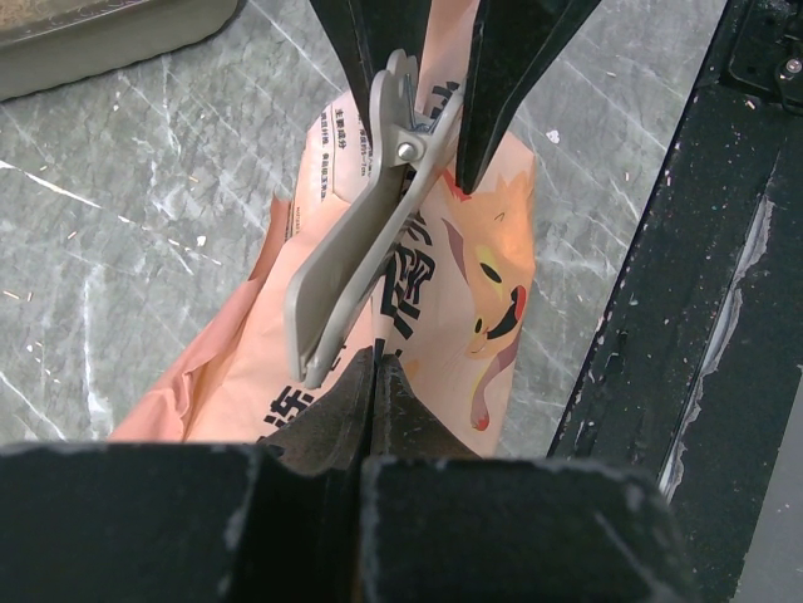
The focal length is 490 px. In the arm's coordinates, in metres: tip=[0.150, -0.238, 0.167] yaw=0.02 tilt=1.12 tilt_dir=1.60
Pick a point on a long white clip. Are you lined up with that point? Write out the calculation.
Long white clip: at (333, 283)
Spot straight below the gripper: (398, 394)
Error right in the picture ≈ -0.007 m
Error up in the picture ≈ 0.011 m
Picture right, in the arm's axes = (cos(yaw), sin(yaw)) = (cos(0.02), sin(0.02)) = (1.000, 0.020)
Picture up, in the arm's axes = (-sin(yaw), cos(yaw)) = (-0.020, 1.000)
Move = error right × picture right + error up × picture up = -0.007 × (1.000, 0.020) + 0.011 × (-0.020, 1.000) = (-0.007, 0.011) m
New position = tip + move = (0.150, -0.238) + (-0.007, 0.011) = (0.143, -0.227) m
Length of the move = √((-0.007)² + 0.011²) = 0.013 m
Lined up (within 0.02 m)? 0.013 < 0.02, so yes
